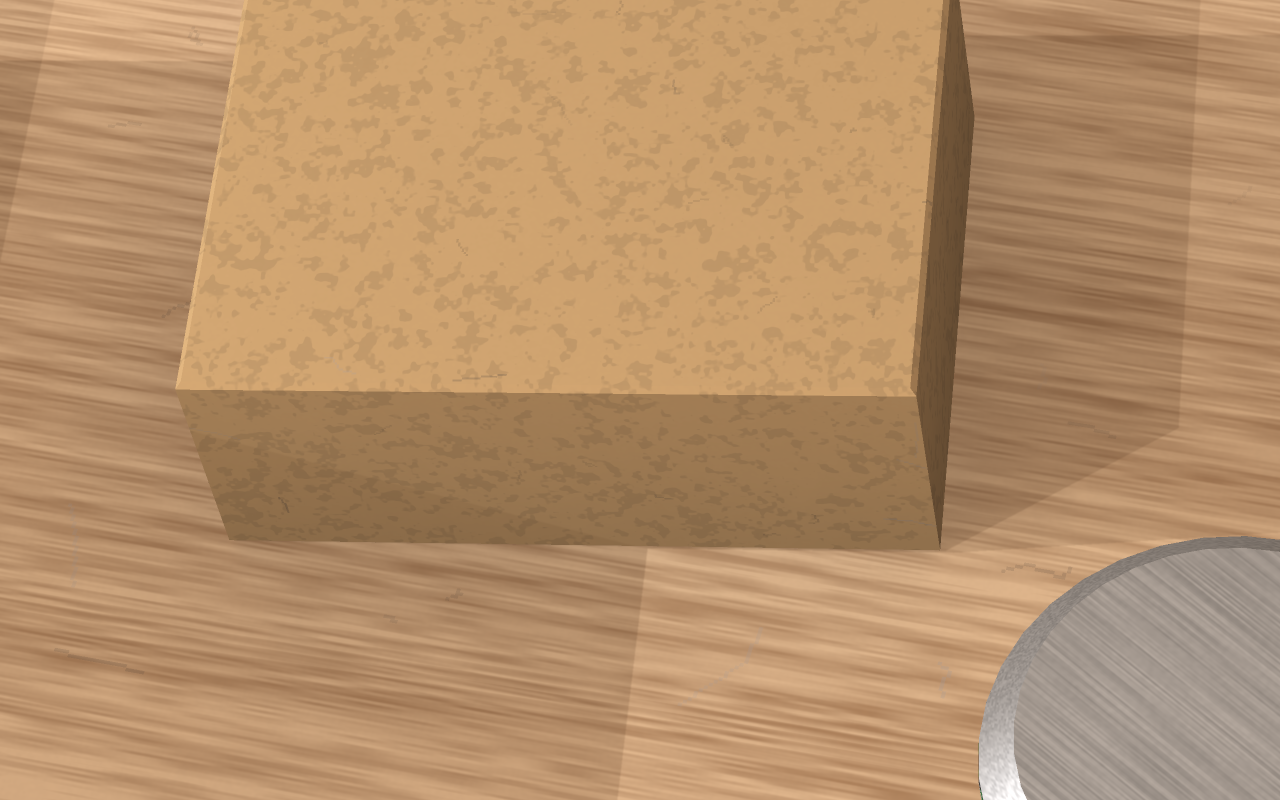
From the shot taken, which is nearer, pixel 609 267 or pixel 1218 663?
pixel 1218 663

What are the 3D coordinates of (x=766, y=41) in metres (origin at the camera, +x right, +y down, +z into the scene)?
(0.017, -0.049, 0.730)

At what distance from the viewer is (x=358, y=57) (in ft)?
2.421

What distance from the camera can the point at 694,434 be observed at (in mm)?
708

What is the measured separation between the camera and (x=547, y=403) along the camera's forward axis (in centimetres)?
70.5

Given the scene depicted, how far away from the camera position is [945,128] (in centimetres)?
72.7

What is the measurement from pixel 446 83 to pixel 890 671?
0.102 m

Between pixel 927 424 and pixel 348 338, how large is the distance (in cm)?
7.9

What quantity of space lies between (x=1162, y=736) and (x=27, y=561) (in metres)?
0.240

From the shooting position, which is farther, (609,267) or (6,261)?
(6,261)

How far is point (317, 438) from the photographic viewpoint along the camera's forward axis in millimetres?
718

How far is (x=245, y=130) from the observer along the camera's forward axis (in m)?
0.733

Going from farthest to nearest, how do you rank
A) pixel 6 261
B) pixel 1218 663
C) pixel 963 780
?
pixel 6 261
pixel 963 780
pixel 1218 663

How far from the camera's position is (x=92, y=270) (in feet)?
2.535

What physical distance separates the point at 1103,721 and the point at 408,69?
8.45 inches

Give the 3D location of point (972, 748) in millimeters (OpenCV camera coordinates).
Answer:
(45, 47, 708)

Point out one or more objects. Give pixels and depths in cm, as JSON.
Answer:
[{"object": "box", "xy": [584, 273], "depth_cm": 71.2}]

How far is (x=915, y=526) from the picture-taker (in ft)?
2.366
